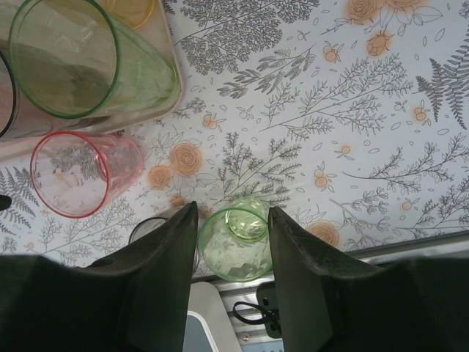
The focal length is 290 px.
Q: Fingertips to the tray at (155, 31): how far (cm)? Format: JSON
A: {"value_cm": 25.5}
